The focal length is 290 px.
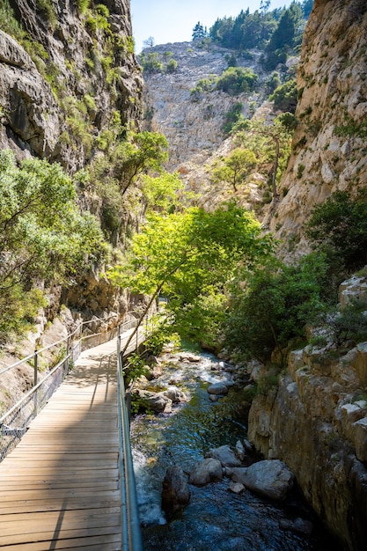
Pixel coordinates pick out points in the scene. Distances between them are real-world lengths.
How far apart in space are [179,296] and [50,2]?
15.6m

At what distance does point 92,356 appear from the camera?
477 inches

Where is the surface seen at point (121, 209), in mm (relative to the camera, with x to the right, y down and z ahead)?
(-4032, -4349, 18688)

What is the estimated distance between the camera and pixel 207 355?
2198 cm

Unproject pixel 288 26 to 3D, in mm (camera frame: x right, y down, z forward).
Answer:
(24734, -58718, 67438)

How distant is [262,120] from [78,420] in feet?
120

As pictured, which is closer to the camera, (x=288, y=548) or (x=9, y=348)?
(x=288, y=548)

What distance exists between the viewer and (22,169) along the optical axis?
7.57 metres

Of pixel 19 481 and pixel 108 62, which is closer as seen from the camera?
pixel 19 481

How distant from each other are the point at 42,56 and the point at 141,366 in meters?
13.9

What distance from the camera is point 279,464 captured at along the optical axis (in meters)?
7.98

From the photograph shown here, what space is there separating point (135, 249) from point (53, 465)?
21.4 ft

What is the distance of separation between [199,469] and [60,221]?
27.4 ft

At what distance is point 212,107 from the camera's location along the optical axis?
209 ft

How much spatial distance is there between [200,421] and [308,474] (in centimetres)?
545

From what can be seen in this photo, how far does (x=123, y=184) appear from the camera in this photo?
20203mm

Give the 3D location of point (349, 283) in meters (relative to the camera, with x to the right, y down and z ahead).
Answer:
(5.49, 0.28, 9.42)

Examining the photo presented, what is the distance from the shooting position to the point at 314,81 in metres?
23.9

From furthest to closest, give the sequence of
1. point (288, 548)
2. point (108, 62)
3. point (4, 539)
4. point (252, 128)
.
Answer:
point (252, 128), point (108, 62), point (288, 548), point (4, 539)

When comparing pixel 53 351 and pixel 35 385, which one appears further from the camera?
pixel 53 351

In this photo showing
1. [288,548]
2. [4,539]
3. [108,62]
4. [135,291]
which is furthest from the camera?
[108,62]

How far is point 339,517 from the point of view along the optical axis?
5828mm

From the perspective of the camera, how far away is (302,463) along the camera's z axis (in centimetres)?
735
